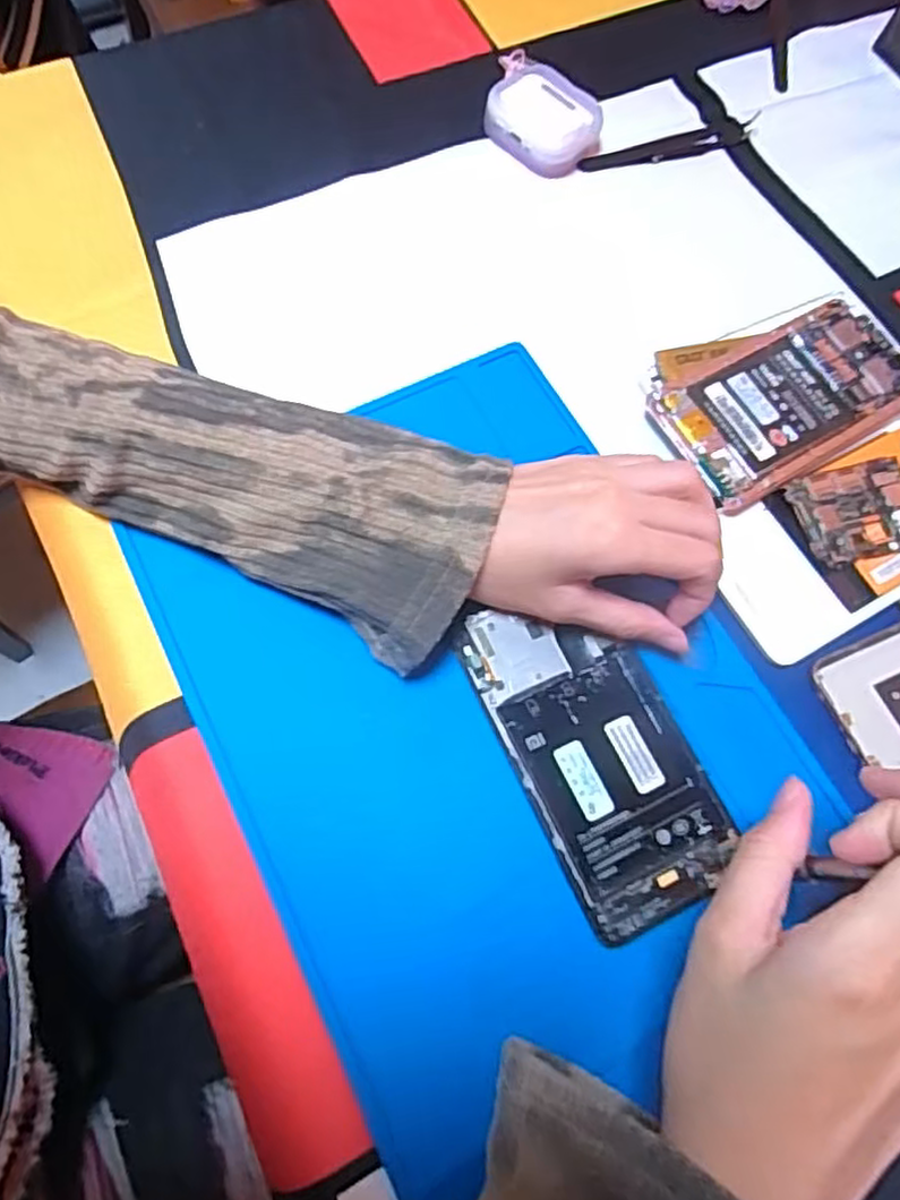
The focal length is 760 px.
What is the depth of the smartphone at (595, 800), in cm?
32.3
